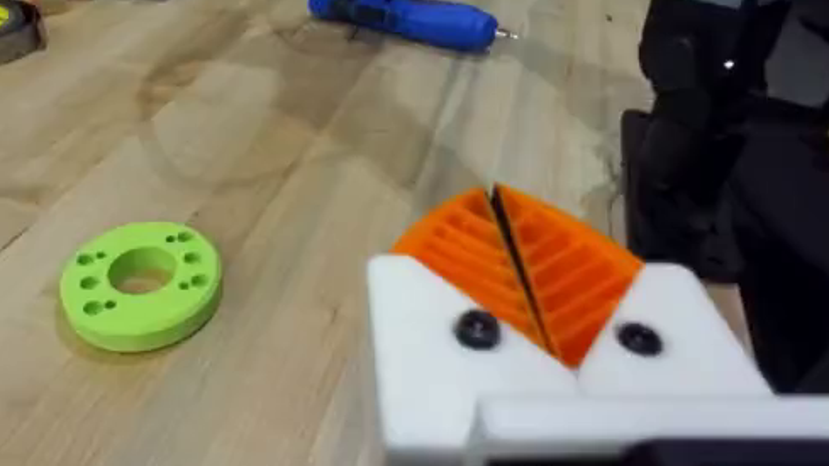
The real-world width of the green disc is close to 8.6 centimeters.
